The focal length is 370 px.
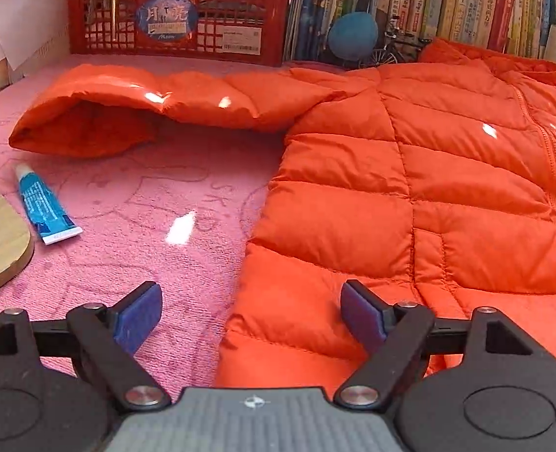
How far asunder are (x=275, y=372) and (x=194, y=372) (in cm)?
4.1

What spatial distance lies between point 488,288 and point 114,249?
206 millimetres

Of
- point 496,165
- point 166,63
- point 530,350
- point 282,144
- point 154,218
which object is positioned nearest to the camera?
point 530,350

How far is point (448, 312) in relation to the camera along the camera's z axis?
6.34 inches

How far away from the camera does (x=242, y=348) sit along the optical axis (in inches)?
5.01

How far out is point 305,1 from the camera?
448 mm

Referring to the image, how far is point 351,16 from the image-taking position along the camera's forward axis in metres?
0.442

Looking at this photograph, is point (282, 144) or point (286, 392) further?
point (282, 144)

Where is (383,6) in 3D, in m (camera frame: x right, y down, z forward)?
(0.167, -0.328, 0.465)

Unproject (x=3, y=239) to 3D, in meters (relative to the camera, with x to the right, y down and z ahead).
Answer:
(-0.152, 0.010, 0.162)

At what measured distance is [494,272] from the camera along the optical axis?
0.587ft

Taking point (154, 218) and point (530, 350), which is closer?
point (530, 350)

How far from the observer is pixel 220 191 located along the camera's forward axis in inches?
9.46

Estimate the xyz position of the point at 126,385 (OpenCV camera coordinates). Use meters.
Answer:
(-0.029, 0.032, 0.063)

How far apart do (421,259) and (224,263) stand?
0.104 meters

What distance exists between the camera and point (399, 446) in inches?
1.92

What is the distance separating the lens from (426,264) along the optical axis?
0.592 feet

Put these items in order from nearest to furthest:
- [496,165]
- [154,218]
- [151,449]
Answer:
1. [151,449]
2. [154,218]
3. [496,165]

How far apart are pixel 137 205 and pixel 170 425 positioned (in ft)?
0.608

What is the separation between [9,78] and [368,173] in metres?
0.493

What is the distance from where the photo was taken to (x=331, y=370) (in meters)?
0.129

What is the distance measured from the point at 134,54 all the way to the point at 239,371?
21.26 inches

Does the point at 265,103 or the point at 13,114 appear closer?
the point at 265,103
